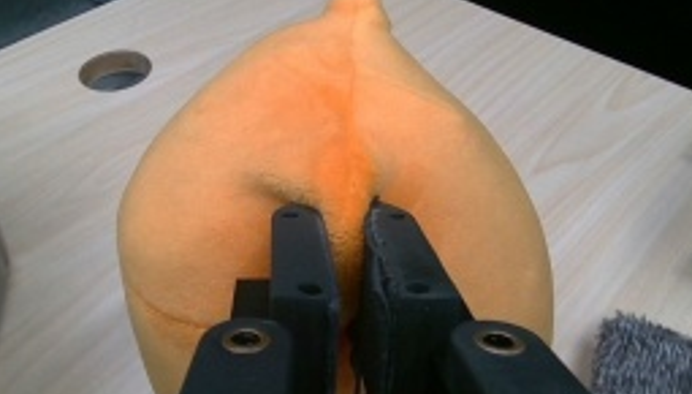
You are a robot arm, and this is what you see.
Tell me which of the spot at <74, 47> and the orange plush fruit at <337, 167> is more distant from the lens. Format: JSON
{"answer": "spot at <74, 47>"}
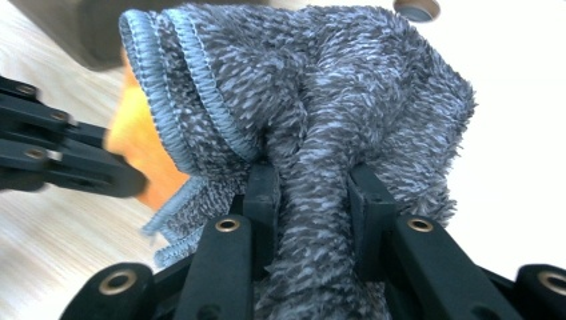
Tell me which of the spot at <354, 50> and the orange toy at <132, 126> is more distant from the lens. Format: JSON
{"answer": "orange toy at <132, 126>"}
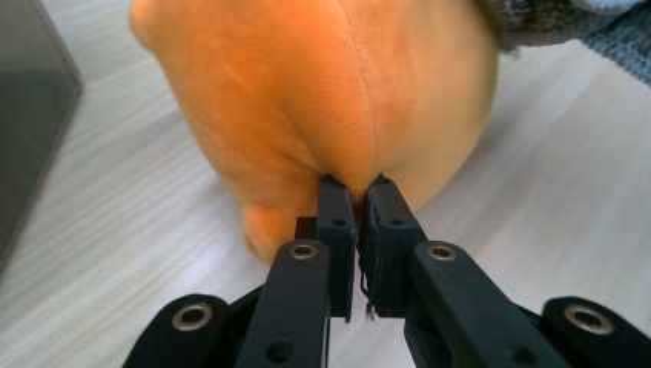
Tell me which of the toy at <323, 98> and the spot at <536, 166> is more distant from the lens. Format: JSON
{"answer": "spot at <536, 166>"}
